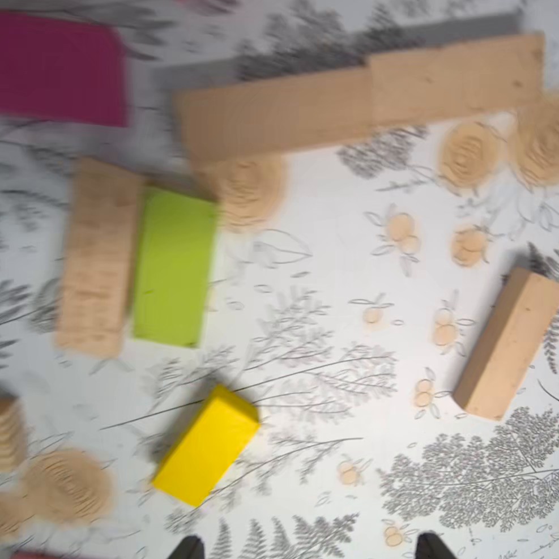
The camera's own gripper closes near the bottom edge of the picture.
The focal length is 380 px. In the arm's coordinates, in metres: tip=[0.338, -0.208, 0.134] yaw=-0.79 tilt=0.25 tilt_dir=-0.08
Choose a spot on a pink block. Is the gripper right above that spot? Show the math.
Pink block: at (17, 64)
Where the gripper would land: (264, 373)
Offset right in the image: about -0.082 m
Offset up in the image: about 0.121 m
Image right, in the arm's axes = (cos(yaw), sin(yaw)) = (cos(-0.79), sin(-0.79)) = (0.704, -0.710)
Image up, in the arm's axes = (-sin(yaw), cos(yaw)) = (0.710, 0.704)
Move = offset right * image right + offset up * image up = -0.082 * (0.704, -0.710) + 0.121 * (0.710, 0.704) = (0.028, 0.143) m
Goal = tip + move = (0.338, -0.208) + (0.028, 0.143) = (0.366, -0.065) m
Length of the move = sqrt(0.028^2 + 0.143^2) = 0.146 m
Lined up (within 0.02 m)? 0.146 >= 0.02, so no
